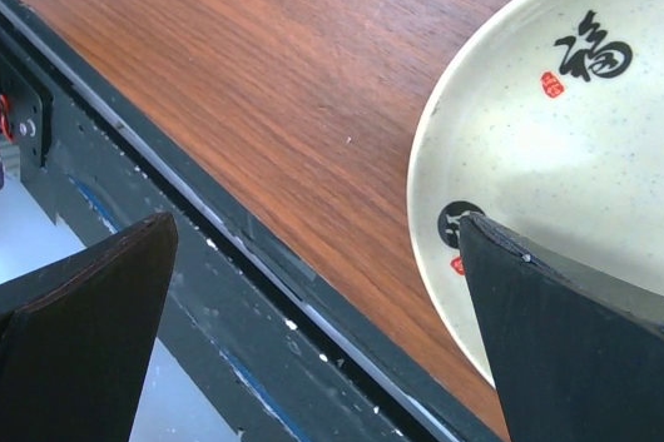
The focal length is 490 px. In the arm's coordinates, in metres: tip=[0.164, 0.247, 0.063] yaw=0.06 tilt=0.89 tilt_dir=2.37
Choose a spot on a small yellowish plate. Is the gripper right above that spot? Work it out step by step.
Small yellowish plate: at (585, 169)
Spot straight below the gripper: (406, 180)
Gap right in the picture ≈ 0.061 m
Gap up in the picture ≈ 0.016 m
Picture right, in the arm's axes = (cos(yaw), sin(yaw)) = (cos(0.06), sin(0.06)) = (0.998, 0.060)
Picture up, in the arm's axes = (-sin(yaw), cos(yaw)) = (-0.060, 0.998)
Move = gap right × picture right + gap up × picture up = 0.061 × (0.998, 0.060) + 0.016 × (-0.060, 0.998) = (0.060, 0.020) m
New position = tip + move = (0.164, 0.247) + (0.060, 0.020) = (0.224, 0.267) m
Distance to move = √(0.060² + 0.020²) = 0.063 m
Lined up (within 0.02 m)? 0.063 ≥ 0.02, so no
